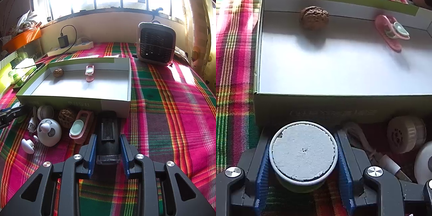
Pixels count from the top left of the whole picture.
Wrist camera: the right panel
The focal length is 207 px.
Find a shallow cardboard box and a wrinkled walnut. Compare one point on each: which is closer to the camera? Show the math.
Shallow cardboard box: at (357, 102), depth ≈ 12.2 cm
Wrinkled walnut: at (314, 16), depth ≈ 19.7 cm
Comparison: 12.2 < 19.7
Closer: shallow cardboard box
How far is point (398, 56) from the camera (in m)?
0.211
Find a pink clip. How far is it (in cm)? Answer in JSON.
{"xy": [392, 31], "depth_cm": 21.2}
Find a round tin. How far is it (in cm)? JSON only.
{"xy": [303, 155], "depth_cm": 9.4}
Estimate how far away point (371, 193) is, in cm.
6.9
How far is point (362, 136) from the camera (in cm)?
12.9
